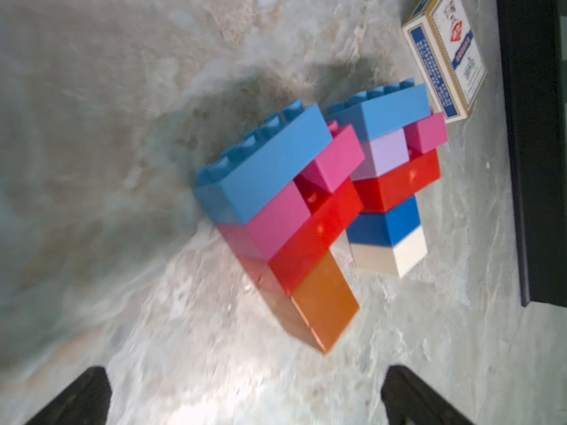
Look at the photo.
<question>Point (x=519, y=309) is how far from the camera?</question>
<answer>Approximately 38.6 centimetres.</answer>
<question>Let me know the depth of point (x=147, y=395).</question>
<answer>Approximately 11.9 centimetres.</answer>
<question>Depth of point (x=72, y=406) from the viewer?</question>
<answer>Approximately 6.8 centimetres.</answer>
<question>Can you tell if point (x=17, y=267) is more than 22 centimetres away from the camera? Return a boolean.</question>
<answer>False</answer>
